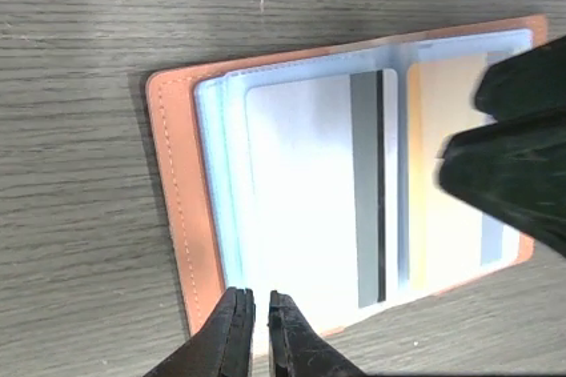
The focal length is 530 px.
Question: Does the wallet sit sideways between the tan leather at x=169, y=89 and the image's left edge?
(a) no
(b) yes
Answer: a

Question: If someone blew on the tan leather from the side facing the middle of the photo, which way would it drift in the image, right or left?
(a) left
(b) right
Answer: a

